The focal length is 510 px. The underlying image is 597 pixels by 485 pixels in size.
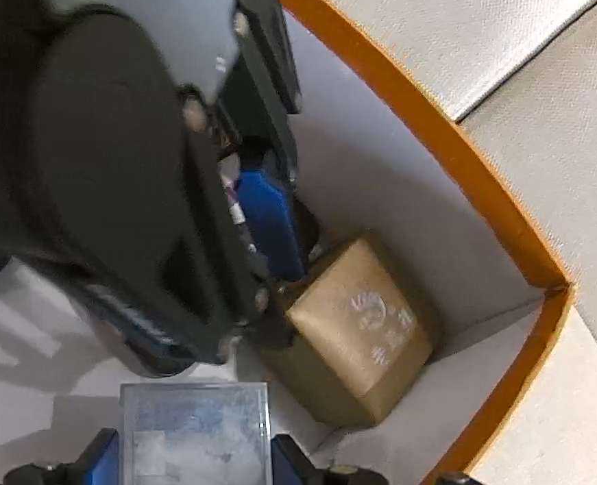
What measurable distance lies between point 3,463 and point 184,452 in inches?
3.80

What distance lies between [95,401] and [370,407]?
4.44 inches

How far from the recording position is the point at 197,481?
122 millimetres

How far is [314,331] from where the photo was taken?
19.5 cm

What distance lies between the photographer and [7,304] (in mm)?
187

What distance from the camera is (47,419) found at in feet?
0.58

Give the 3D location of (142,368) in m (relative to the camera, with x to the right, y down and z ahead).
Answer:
(-0.065, 0.052, 0.202)

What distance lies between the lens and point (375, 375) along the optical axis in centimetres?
20.3

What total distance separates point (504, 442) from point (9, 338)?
0.793 ft

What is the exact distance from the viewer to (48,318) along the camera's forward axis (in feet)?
0.63

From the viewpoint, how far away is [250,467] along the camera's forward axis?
127 mm

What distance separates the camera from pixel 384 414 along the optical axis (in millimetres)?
203

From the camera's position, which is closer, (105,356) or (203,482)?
(203,482)

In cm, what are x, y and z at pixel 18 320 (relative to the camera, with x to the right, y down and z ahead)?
(-11.5, 3.0, 18.6)

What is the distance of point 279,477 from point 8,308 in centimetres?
14.1

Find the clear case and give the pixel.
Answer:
(195, 453)
